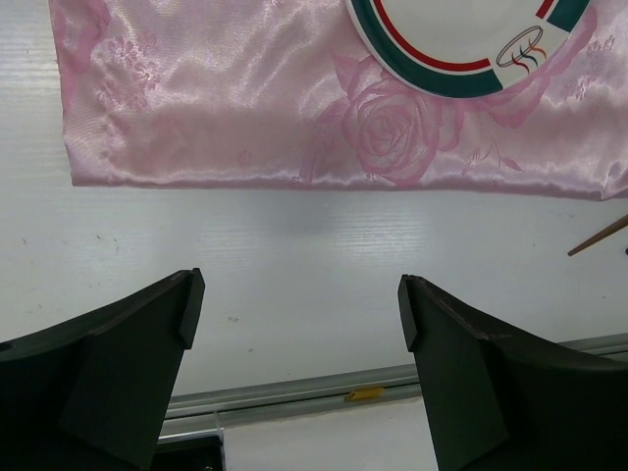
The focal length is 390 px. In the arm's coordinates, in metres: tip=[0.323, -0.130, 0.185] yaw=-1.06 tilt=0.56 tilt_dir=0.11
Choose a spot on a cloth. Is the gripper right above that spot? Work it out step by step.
Cloth: at (242, 93)
Going straight down, the gripper lands at: (258, 185)
Gap right in the image ≈ -0.008 m
Gap up in the image ≈ 0.066 m
Image right, in the arm's axes = (cos(yaw), sin(yaw)) = (cos(-1.06), sin(-1.06)) = (0.489, -0.872)
Image up, in the arm's axes = (-sin(yaw), cos(yaw)) = (0.872, 0.489)
Move = gap right * image right + gap up * image up = -0.008 * (0.489, -0.872) + 0.066 * (0.872, 0.489) = (0.054, 0.039) m
Goal = tip + move = (0.323, -0.130) + (0.054, 0.039) = (0.377, -0.091) m
Length of the move = sqrt(0.054^2 + 0.039^2) = 0.067 m
Lined up (within 0.02 m)? 0.067 >= 0.02, so no
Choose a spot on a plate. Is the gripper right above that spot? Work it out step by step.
Plate: at (449, 48)
Going straight down, the gripper lands at: (258, 185)
Gap right in the image ≈ 0.147 m
Gap up in the image ≈ 0.098 m
Image right, in the arm's axes = (cos(yaw), sin(yaw)) = (cos(-1.06), sin(-1.06)) = (0.489, -0.872)
Image up, in the arm's axes = (-sin(yaw), cos(yaw)) = (0.872, 0.489)
Move = gap right * image right + gap up * image up = 0.147 * (0.489, -0.872) + 0.098 * (0.872, 0.489) = (0.157, -0.080) m
Goal = tip + move = (0.323, -0.130) + (0.157, -0.080) = (0.480, -0.210) m
Length of the move = sqrt(0.157^2 + (-0.080)^2) = 0.176 m
Lined up (within 0.02 m)? 0.176 >= 0.02, so no
